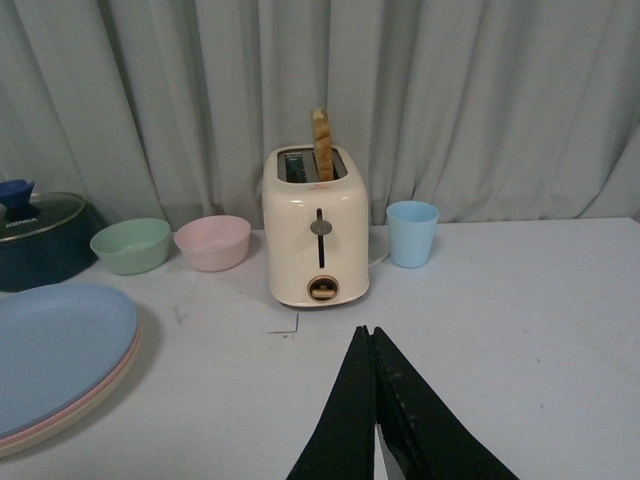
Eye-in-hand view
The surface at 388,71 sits 581 mm from the camera.
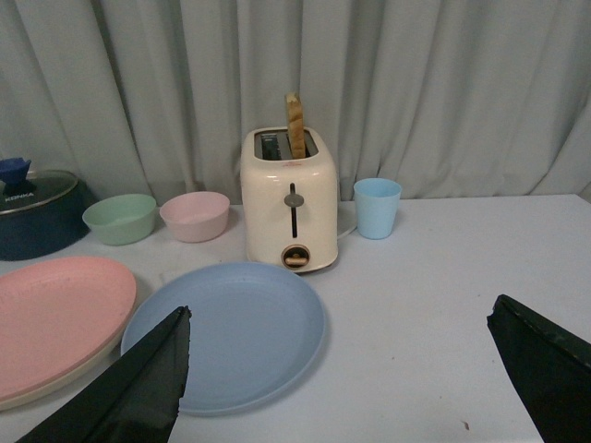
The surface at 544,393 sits 81 mm from the camera.
